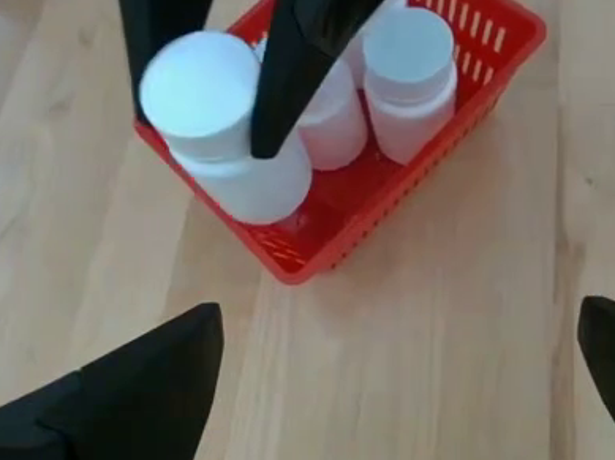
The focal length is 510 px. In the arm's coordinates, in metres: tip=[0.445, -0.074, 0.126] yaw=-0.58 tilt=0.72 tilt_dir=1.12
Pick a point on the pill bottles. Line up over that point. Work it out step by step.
Pill bottles: at (405, 79)
Where the gripper would land: (407, 371)
Offset right in the image ≈ 0.004 m
Offset up in the image ≈ 0.100 m
Image right, in the arm's axes = (cos(yaw), sin(yaw)) = (cos(-0.58), sin(-0.58)) = (0.836, -0.548)
Image up, in the arm's axes = (-sin(yaw), cos(yaw)) = (0.548, 0.836)
Move = offset right × image right + offset up × image up = 0.004 × (0.836, -0.548) + 0.100 × (0.548, 0.836) = (0.058, 0.081) m
Goal = tip + move = (0.445, -0.074) + (0.058, 0.081) = (0.503, 0.007) m
Length of the move = √(0.058² + 0.081²) = 0.100 m
Already lined up (within 0.02 m)? 0.100 ≥ 0.02, so no
